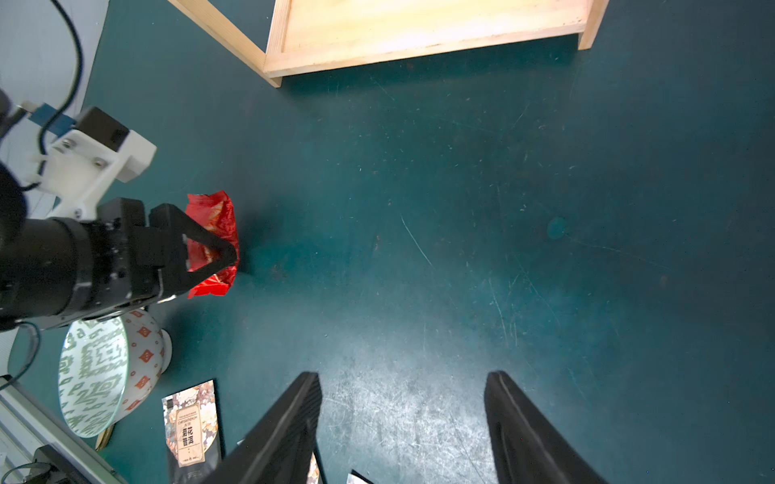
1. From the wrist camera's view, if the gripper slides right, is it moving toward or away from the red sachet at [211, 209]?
away from
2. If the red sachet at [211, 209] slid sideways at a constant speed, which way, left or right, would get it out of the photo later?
right
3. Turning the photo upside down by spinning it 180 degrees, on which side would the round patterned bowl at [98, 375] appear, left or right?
right
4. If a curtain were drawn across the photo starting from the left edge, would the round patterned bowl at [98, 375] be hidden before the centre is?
yes
